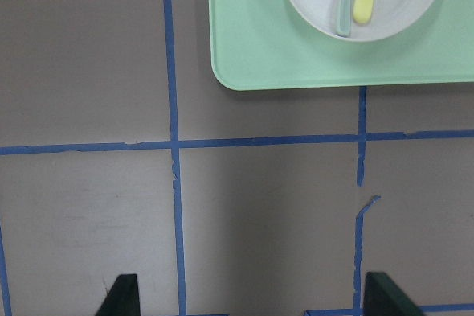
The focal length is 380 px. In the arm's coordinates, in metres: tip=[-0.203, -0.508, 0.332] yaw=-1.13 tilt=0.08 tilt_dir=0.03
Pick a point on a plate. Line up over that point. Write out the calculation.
Plate: at (392, 15)
Spot straight below the gripper: (229, 187)
Gap right in the image ≈ 0.202 m
Gap up in the image ≈ 0.211 m
Image right, in the arm's axes = (cos(yaw), sin(yaw)) = (cos(-1.13), sin(-1.13)) = (0.427, -0.904)
Image up, in the arm's axes = (-sin(yaw), cos(yaw)) = (0.904, 0.427)
Move = gap right × image right + gap up × image up = 0.202 × (0.427, -0.904) + 0.211 × (0.904, 0.427) = (0.277, -0.093) m
Target = tip + move = (-0.203, -0.508) + (0.277, -0.093) = (0.074, -0.601) m
Length of the move = √(0.277² + (-0.093)²) = 0.292 m
Lined up already (within 0.02 m)? 0.292 ≥ 0.02, so no
